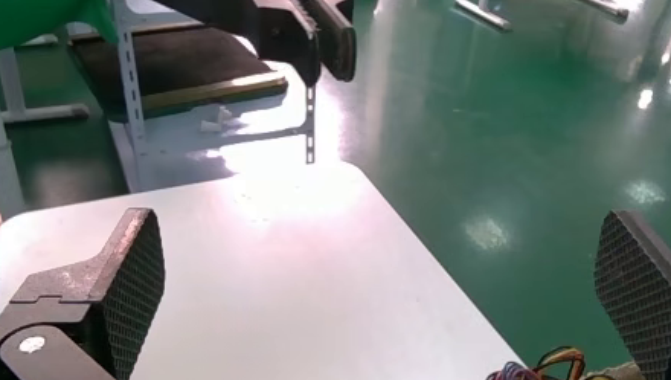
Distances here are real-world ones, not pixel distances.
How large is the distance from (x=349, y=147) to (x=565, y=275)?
1006 millimetres

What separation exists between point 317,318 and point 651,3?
426.5cm

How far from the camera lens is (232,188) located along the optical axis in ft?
3.627

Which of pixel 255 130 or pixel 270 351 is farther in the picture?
pixel 255 130

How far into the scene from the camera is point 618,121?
2.930 m

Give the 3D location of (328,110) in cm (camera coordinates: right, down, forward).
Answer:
(-3.2, -35.0, 293.8)

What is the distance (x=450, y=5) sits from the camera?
13.805 ft

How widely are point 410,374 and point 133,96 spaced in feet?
3.750

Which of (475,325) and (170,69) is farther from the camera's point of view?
(170,69)

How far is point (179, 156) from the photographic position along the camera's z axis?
1.787 meters

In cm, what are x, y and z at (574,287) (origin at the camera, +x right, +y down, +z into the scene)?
(71.8, 29.4, 200.2)

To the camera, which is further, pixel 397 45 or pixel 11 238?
pixel 397 45

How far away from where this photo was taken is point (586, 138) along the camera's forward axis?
2796 mm

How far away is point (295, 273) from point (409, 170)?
5.419ft

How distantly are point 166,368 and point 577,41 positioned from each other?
3486 millimetres

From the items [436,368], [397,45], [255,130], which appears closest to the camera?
[436,368]

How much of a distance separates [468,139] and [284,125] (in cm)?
106.5

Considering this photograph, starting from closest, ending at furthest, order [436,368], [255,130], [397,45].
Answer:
[436,368] → [255,130] → [397,45]

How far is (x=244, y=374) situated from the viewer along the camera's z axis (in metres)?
0.787

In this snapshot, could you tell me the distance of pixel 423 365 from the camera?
0.808m

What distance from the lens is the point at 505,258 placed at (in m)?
2.104

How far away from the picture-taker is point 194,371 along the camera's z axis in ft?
2.576

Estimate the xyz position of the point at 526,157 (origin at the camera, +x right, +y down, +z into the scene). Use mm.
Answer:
(757, -128, 2636)
